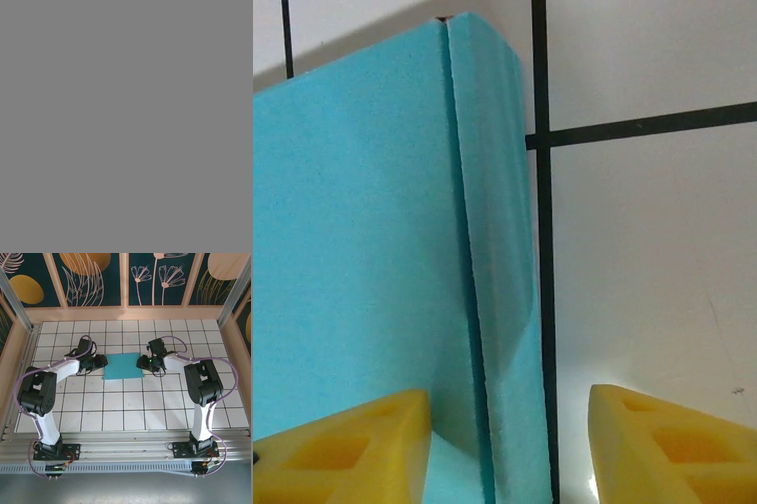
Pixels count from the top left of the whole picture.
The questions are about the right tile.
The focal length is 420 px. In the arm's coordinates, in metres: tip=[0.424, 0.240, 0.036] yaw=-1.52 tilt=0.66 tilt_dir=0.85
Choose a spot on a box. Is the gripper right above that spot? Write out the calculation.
Box: pixel (300, 264)
Where the gripper would land: (507, 409)
Error right in the image ~ -0.063 m
Error up in the image ~ 0.032 m
Image right, in the arm's axes = (cos(yaw), sin(yaw)) = (cos(-1.52), sin(-1.52)) = (0.051, -0.999)
Image up, in the arm's axes = (-sin(yaw), cos(yaw)) = (0.999, 0.051)
Move = error right * image right + error up * image up = -0.063 * (0.051, -0.999) + 0.032 * (0.999, 0.051) = (0.029, 0.065) m
Goal = tip + move = (0.424, 0.240) + (0.029, 0.065) = (0.453, 0.305) m
Length of the move = sqrt(0.029**2 + 0.065**2) = 0.071 m
Lined up (within 0.02 m)? 0.071 >= 0.02, so no
